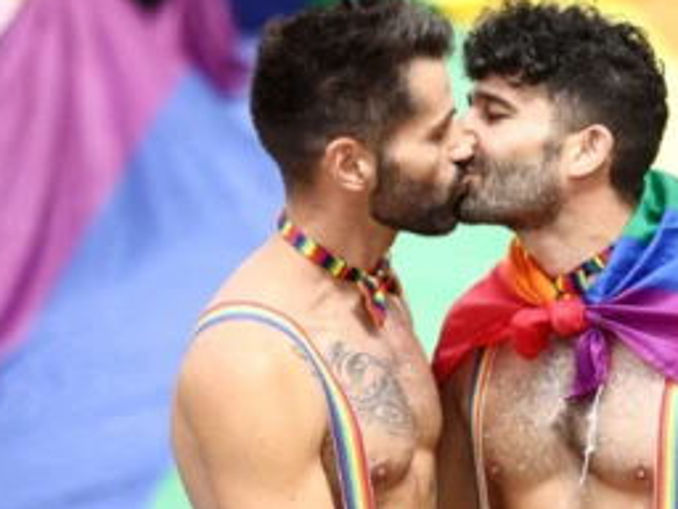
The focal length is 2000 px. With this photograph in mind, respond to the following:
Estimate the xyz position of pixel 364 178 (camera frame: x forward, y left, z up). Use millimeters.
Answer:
(3299, -42, 124)

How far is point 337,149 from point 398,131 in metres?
0.11

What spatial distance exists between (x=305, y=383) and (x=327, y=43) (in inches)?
22.0

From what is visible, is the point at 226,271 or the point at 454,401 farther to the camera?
the point at 226,271

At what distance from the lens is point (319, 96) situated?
130 inches

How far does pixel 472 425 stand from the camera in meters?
3.51

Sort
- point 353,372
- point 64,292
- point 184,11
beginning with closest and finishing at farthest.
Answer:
point 353,372 < point 64,292 < point 184,11

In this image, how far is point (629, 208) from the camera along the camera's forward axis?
11.4ft

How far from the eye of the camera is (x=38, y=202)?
30.6 feet

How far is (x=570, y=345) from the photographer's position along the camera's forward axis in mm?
3410

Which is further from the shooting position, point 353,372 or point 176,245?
point 176,245

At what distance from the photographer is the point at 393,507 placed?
3.29 m

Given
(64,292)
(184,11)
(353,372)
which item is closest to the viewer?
(353,372)

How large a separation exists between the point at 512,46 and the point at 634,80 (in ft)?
0.72

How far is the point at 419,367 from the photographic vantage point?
342cm

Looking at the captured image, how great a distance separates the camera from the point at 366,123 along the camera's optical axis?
3290 mm

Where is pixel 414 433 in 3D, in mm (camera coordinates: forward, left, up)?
(3332, -126, -299)

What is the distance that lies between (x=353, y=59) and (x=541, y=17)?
1.21 feet

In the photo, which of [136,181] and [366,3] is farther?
[136,181]

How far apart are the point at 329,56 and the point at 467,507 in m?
0.87

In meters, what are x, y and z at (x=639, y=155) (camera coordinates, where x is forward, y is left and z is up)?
(3.44, -0.52, 0.17)

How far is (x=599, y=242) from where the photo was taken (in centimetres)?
343

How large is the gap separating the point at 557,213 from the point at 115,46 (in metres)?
7.33
